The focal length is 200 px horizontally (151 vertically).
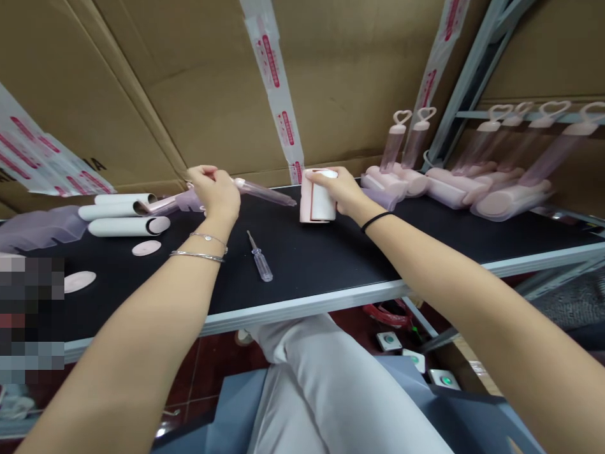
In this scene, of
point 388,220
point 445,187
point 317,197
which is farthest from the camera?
point 445,187

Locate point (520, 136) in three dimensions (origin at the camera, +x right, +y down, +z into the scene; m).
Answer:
(0.363, -0.201, 0.350)

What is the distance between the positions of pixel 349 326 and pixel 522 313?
1013mm

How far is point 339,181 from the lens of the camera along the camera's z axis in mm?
291

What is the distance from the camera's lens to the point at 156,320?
15.8 cm

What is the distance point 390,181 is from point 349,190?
142mm

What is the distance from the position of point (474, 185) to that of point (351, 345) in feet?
1.376

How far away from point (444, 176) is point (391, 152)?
0.385 ft

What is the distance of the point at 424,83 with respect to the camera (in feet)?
1.361

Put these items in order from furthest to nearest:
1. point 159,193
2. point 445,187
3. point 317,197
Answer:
point 159,193
point 445,187
point 317,197

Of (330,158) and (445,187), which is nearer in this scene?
(445,187)

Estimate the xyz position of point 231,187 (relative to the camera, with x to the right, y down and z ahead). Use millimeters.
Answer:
(-95, -70, 266)

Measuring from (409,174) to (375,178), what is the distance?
0.201 ft

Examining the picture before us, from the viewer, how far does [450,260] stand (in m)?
0.205

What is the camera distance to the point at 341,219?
362mm

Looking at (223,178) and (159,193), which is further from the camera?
(159,193)

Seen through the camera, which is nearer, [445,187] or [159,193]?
[445,187]

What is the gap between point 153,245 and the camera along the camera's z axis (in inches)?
12.50

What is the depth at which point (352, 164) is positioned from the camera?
52.4 cm

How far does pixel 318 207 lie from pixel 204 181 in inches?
6.78

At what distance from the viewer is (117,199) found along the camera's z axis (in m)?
0.396

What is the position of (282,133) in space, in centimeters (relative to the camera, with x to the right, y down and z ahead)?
(-4.2, -26.6, 43.1)

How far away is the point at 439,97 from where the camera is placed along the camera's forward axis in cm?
44.3
